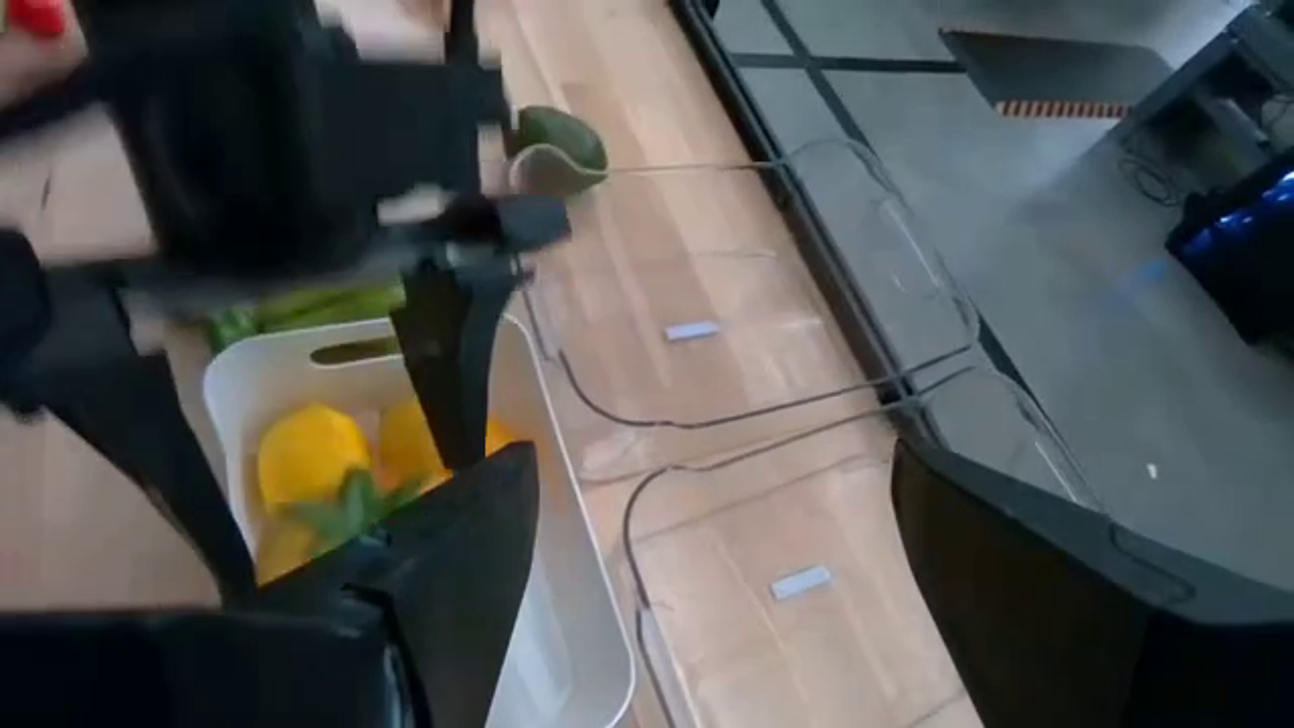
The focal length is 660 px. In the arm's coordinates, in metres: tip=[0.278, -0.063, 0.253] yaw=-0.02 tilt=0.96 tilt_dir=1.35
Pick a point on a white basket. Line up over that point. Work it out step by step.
White basket: at (569, 668)
Where the gripper would land: (526, 681)
Offset right in the image ≈ 0.020 m
Offset up in the image ≈ 0.006 m
Image right, in the arm's axes = (cos(yaw), sin(yaw)) = (cos(-0.02), sin(-0.02)) = (1.000, -0.020)
Image up, in the arm's axes = (-sin(yaw), cos(yaw)) = (0.020, 1.000)
Move = offset right × image right + offset up × image up = 0.020 × (1.000, -0.020) + 0.006 × (0.020, 1.000) = (0.020, 0.006) m
New position = tip + move = (0.278, -0.063) + (0.020, 0.006) = (0.298, -0.057) m
Length of the move = √(0.020² + 0.006²) = 0.021 m
Lined up before the move (within 0.02 m)? 0.021 ≥ 0.02, so no
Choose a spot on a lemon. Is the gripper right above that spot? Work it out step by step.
Lemon: at (312, 443)
Where the gripper would land: (526, 681)
Offset right in the image ≈ -0.111 m
Offset up in the image ≈ 0.087 m
Image right, in the arm's axes = (cos(yaw), sin(yaw)) = (cos(-0.02), sin(-0.02)) = (1.000, -0.020)
Image up, in the arm's axes = (-sin(yaw), cos(yaw)) = (0.020, 1.000)
Move = offset right × image right + offset up × image up = -0.111 × (1.000, -0.020) + 0.087 × (0.020, 1.000) = (-0.109, 0.089) m
New position = tip + move = (0.278, -0.063) + (-0.109, 0.089) = (0.169, 0.026) m
Length of the move = √((-0.109)² + 0.089²) = 0.141 m
Lined up (within 0.02 m)? 0.141 ≥ 0.02, so no
